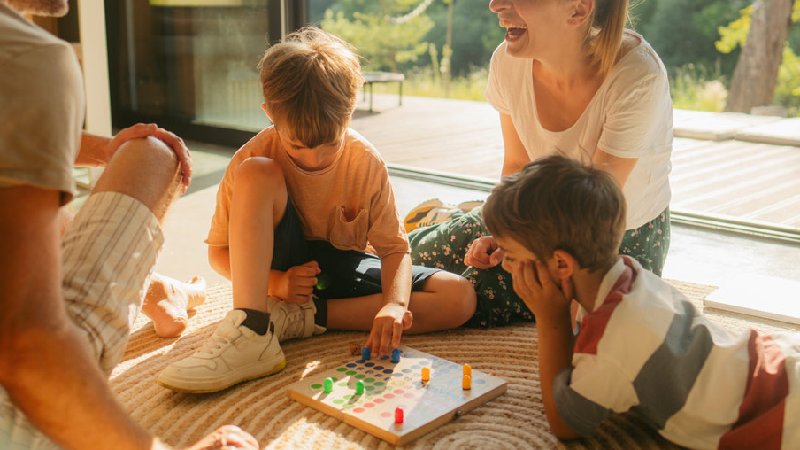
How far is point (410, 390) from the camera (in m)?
1.39
